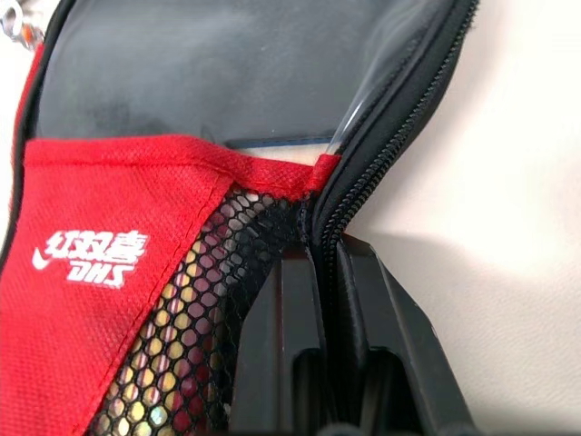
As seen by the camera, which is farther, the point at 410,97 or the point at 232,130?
the point at 232,130

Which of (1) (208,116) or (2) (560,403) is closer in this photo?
(2) (560,403)

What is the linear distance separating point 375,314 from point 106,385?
0.060 m

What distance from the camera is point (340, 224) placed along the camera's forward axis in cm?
8.8

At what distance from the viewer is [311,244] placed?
0.091 m

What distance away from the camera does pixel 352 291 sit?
0.069 m

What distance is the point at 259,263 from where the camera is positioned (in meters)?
0.091

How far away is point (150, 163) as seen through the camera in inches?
4.16

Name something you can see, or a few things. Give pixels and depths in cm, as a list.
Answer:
- table tennis paddle [272,143]: 11.1 cm

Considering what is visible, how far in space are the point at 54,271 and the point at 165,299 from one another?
45mm

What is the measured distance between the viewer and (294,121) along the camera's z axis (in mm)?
109

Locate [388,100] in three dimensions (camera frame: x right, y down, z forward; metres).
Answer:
(0.025, -0.028, 0.085)

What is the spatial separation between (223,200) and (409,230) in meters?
0.051

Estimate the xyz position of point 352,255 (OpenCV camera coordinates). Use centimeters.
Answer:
(1.5, 0.8, 7.8)

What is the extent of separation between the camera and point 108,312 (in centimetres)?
8.9

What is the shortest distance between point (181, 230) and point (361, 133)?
0.052 metres

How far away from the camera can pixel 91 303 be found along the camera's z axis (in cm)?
9.4

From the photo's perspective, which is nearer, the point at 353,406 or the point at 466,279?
the point at 353,406
